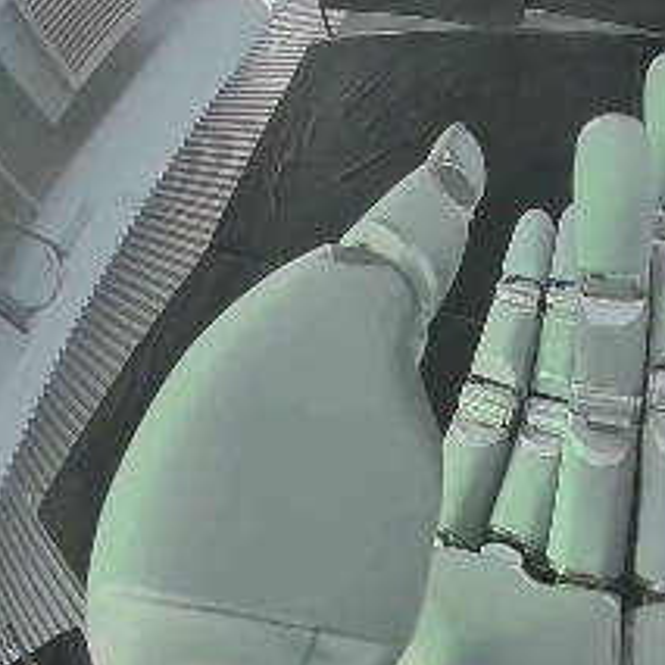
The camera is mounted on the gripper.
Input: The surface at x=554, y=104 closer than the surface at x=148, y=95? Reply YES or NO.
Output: YES
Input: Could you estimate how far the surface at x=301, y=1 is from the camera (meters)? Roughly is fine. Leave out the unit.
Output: 1.7
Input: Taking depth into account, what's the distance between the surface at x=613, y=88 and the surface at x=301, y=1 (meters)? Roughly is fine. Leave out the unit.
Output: 1.5
